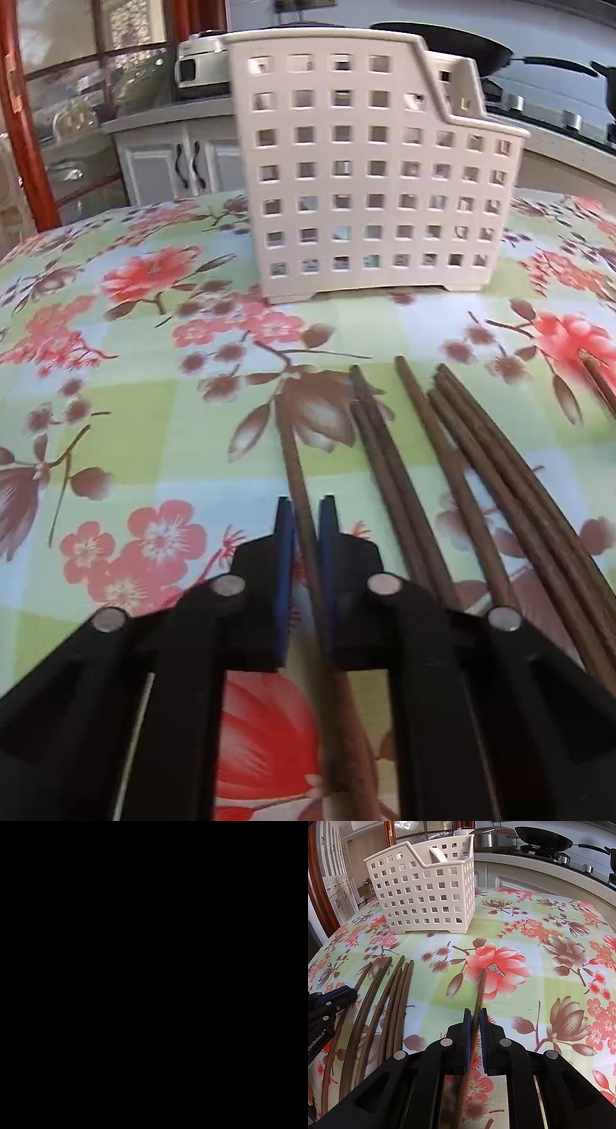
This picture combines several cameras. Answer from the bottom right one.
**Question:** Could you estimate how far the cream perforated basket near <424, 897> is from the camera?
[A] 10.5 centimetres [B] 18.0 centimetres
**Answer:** B

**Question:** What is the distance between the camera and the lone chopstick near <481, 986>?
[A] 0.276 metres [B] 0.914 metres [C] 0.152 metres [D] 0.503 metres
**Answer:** C

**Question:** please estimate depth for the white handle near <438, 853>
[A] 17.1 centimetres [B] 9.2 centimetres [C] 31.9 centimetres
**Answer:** A

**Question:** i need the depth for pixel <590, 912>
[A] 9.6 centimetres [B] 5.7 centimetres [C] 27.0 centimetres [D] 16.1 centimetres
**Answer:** C

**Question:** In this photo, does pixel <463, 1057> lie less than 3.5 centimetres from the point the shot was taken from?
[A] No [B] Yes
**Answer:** A

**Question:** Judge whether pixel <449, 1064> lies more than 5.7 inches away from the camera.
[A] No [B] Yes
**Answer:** A

